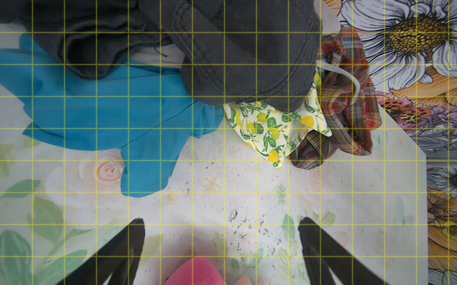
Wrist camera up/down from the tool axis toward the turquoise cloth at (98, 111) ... up
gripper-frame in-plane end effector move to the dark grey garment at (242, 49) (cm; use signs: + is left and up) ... -1.9, 8.9
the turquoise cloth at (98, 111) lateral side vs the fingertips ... left
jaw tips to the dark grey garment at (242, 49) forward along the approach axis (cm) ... 9.9
